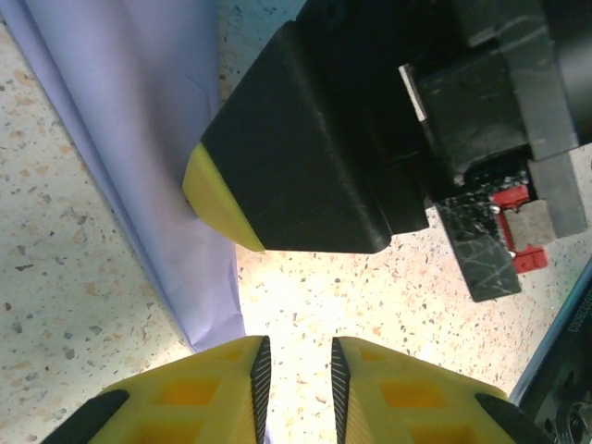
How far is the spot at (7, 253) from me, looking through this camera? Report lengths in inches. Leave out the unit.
4.2
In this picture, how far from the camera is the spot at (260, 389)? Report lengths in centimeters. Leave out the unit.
7.6
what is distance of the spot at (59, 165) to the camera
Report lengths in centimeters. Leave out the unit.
11.3
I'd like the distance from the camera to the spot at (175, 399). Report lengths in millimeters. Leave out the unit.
67
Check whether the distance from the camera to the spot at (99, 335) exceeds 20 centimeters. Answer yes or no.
no
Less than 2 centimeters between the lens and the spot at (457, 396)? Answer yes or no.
no
